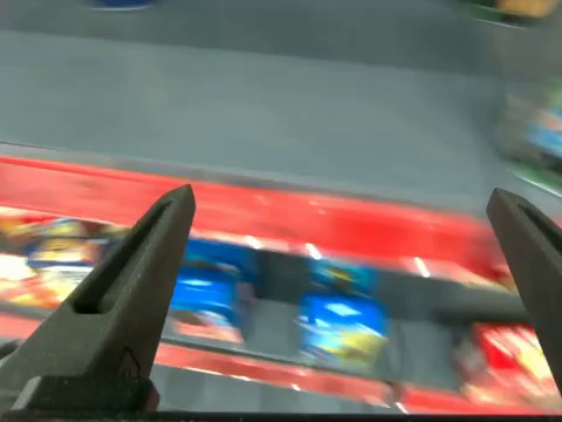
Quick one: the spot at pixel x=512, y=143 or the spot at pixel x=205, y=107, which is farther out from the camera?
spot at pixel x=205, y=107

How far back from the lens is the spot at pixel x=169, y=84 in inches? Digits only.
13

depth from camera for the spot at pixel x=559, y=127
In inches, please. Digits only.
8

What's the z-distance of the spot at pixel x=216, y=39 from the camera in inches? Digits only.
14

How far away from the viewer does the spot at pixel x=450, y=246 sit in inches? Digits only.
10

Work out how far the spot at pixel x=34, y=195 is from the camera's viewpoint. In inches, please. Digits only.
12

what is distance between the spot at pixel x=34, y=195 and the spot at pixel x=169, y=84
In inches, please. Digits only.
5

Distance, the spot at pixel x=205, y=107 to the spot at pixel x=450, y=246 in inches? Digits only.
8

